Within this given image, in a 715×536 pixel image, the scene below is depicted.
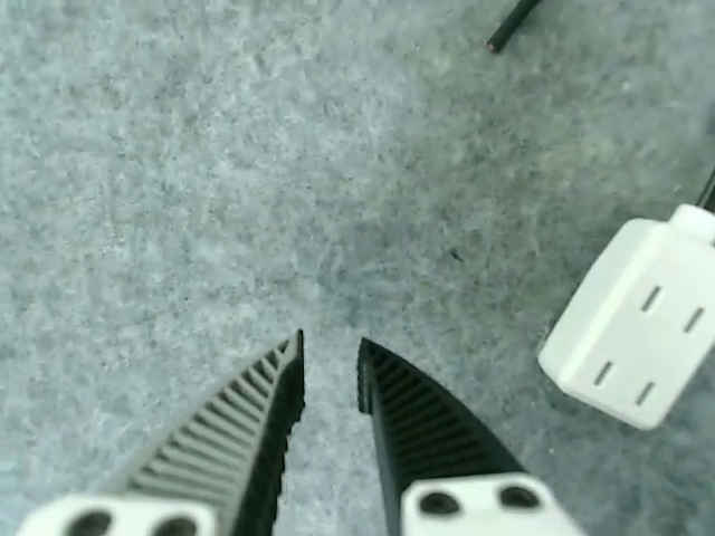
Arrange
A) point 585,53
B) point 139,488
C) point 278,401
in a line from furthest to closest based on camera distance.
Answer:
1. point 585,53
2. point 278,401
3. point 139,488

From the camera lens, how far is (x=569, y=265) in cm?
12.8

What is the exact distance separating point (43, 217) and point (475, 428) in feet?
0.383

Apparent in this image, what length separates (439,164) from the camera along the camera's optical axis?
0.126 m

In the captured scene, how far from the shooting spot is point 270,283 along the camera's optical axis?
13.1 centimetres

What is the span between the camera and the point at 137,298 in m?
0.133

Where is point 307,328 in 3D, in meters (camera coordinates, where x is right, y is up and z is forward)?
(-0.010, -0.017, 0.132)

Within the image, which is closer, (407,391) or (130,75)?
(407,391)

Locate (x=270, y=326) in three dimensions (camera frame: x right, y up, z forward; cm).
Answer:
(-2.0, -1.7, 13.2)

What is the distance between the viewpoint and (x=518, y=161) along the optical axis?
126 mm

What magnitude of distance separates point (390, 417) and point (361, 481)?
49 millimetres

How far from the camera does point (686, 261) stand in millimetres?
110

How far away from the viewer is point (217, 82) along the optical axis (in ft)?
0.412

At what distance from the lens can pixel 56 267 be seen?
13.3cm

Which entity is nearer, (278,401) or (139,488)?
(139,488)

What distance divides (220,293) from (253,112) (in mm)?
47

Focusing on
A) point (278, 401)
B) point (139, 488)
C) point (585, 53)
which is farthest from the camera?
point (585, 53)

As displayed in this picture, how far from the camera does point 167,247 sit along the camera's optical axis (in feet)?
0.430

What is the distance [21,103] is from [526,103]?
12.5cm

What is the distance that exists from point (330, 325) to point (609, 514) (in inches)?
3.52

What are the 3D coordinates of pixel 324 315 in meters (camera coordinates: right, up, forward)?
(-0.006, -0.014, 0.131)
